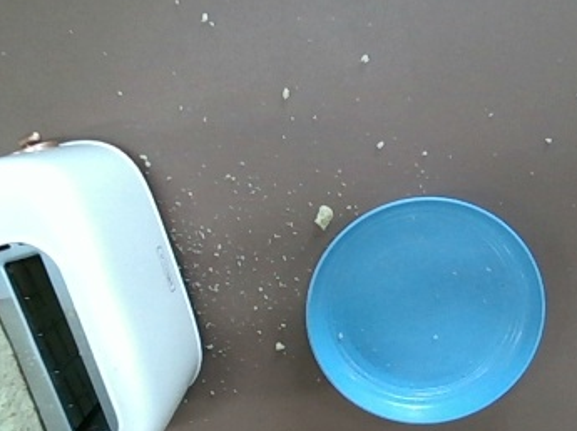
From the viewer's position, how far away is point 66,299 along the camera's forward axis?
400mm

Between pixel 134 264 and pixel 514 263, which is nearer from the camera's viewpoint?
pixel 134 264

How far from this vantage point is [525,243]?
1.767ft

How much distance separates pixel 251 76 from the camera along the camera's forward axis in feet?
1.740

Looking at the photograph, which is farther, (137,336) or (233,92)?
(233,92)

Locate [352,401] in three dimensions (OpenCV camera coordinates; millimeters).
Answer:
(57, 168, 571)

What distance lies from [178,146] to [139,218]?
80mm

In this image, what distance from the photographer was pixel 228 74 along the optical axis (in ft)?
1.744

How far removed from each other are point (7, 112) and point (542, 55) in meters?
0.436

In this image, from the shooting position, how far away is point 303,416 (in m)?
0.576

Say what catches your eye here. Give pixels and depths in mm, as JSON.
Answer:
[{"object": "blue plate", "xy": [425, 309], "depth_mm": 547}]

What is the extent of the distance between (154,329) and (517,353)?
0.990 ft

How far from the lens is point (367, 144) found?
1.750 ft

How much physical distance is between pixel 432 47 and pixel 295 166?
5.67 inches

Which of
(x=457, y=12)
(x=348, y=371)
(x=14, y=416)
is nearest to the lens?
(x=14, y=416)

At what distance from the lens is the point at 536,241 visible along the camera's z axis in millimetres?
538

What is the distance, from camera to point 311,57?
525 millimetres

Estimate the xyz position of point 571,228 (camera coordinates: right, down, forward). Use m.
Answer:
(0.237, 0.011, 0.534)
